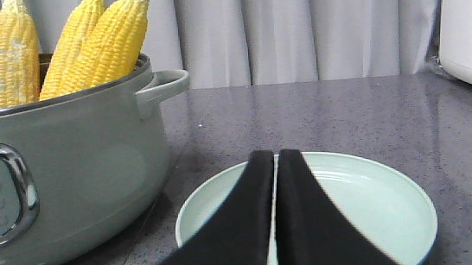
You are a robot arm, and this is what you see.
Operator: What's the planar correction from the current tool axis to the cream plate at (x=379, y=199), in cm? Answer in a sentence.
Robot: Shift 9 cm to the right and 16 cm down.
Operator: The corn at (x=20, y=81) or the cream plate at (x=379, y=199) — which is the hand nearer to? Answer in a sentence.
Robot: I'd say the cream plate.
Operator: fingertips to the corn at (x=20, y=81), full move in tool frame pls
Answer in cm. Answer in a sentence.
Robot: The fingertips will meet the corn at (x=20, y=81) after a gripper-frame move of 25 cm to the left, 9 cm down and 30 cm forward.
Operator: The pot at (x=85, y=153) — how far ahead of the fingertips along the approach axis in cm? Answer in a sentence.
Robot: The pot at (x=85, y=153) is 17 cm ahead.
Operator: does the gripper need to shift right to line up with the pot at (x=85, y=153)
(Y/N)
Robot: N
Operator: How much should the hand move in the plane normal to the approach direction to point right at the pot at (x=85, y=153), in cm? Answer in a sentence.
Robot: The alignment correction needed for the pot at (x=85, y=153) in the gripper's frame is 14 cm to the left and 10 cm down.
